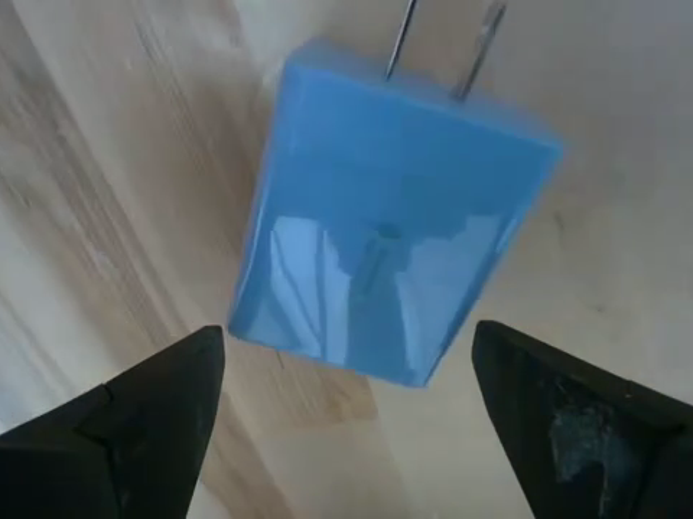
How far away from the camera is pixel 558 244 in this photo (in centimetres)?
11.3

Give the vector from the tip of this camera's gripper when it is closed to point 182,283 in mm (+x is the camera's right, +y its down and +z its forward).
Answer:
(-46, -14, 13)

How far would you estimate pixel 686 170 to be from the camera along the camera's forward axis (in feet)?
0.339

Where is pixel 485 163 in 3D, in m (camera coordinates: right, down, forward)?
(0.022, -0.015, 0.076)

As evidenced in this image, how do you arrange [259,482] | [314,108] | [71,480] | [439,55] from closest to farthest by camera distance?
1. [71,480]
2. [314,108]
3. [439,55]
4. [259,482]

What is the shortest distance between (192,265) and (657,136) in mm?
109

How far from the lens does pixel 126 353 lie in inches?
5.35

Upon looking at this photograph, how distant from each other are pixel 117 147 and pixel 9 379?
0.314 ft

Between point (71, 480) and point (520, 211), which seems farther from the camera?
point (520, 211)

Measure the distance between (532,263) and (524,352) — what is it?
33mm

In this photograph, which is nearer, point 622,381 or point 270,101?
point 622,381

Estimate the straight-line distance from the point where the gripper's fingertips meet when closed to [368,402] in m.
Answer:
0.039

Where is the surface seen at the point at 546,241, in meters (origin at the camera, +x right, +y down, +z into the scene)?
(0.047, -0.004, 0.113)

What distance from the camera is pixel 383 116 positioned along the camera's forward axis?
0.239 ft

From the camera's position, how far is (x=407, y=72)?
0.095m

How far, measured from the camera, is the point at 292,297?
89 millimetres

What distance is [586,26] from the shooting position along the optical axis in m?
0.090

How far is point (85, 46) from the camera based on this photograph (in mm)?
94

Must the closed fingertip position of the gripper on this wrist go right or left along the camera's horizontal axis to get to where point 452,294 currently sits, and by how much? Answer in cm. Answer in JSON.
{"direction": "right", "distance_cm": 1.8}

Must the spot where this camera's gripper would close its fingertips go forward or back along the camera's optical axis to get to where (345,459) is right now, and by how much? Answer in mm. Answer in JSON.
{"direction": "forward", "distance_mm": 45}

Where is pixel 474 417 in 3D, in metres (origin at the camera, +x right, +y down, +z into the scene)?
(0.038, 0.047, 0.142)

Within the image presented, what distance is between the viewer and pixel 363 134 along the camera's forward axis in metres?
0.074

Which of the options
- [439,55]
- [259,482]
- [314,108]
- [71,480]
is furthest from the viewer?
[259,482]

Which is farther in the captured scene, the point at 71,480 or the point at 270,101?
the point at 270,101

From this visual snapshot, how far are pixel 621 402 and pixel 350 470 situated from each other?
10.9 cm

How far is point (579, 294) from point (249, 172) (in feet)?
0.283

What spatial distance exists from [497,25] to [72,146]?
0.312 ft
